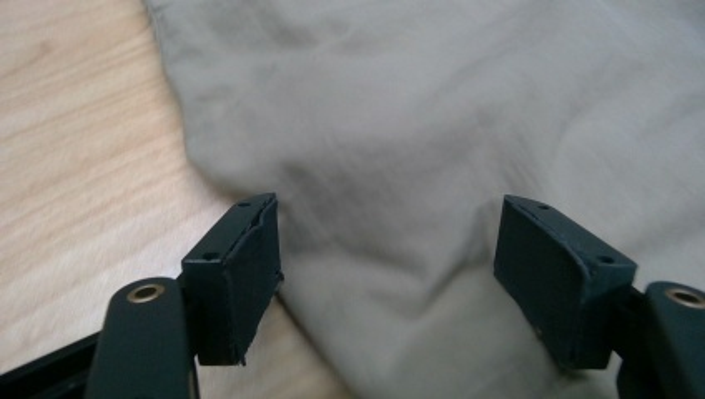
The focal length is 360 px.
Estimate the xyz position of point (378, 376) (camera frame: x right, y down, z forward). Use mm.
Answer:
(6, 39, 79)

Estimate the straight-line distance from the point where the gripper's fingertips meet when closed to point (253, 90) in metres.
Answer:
0.059

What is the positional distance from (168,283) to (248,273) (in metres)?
0.014

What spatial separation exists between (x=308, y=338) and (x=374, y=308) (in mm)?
17

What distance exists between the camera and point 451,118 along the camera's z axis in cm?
11.4

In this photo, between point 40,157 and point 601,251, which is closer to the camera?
point 601,251

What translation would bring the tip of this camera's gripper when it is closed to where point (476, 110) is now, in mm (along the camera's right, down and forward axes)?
(30, -31, 5)

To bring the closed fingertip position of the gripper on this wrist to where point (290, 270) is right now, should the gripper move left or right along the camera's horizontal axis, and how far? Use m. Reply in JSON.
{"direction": "left", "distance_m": 0.026}

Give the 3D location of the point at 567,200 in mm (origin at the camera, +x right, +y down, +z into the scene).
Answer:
(59, 0, 99)

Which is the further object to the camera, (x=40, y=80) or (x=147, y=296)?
(x=40, y=80)

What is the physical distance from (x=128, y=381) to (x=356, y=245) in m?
0.056

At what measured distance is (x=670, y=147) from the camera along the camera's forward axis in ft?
0.363

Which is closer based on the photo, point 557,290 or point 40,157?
point 557,290

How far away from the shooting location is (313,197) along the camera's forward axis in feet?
0.321

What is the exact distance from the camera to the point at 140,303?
6.2 cm

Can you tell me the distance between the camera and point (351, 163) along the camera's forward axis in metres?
0.100

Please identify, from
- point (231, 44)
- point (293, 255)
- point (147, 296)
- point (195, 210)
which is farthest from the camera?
point (231, 44)

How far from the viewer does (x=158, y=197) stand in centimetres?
11.6

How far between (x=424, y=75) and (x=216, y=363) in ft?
0.352

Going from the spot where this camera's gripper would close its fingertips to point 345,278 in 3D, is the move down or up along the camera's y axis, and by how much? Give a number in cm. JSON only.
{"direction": "down", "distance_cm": 1.8}

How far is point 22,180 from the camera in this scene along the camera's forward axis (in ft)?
0.384

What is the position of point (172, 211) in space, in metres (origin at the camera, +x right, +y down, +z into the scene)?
(-0.057, 0.004, 0.114)

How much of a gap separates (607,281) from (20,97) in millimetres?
189

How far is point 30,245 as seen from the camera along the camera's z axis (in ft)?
0.353

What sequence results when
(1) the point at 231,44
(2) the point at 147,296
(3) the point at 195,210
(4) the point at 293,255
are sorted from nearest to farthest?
1. (2) the point at 147,296
2. (4) the point at 293,255
3. (3) the point at 195,210
4. (1) the point at 231,44

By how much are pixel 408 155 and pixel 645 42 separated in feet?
0.409

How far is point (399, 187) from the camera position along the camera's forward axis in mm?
99
